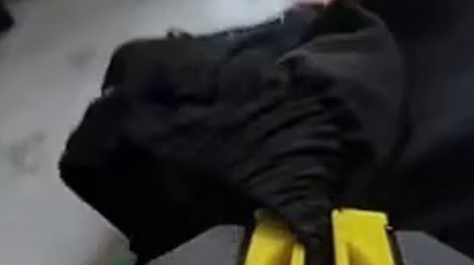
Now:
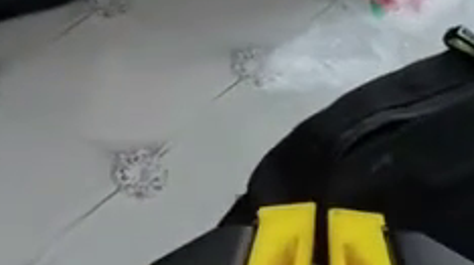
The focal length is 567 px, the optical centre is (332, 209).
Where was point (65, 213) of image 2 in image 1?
out of view
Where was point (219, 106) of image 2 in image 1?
[76, 98]
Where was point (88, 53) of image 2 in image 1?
out of view
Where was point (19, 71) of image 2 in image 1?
out of view
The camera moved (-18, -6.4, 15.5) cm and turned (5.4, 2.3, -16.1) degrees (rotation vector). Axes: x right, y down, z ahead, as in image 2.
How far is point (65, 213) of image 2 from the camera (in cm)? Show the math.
Same point in image 1: out of view, so can't triangulate
Depth by eye ≈ 34.9 cm
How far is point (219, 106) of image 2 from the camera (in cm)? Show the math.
Same point in image 1: (76, 98)
Lens distortion: too large to triangulate
Depth by eye ≈ 42.5 cm
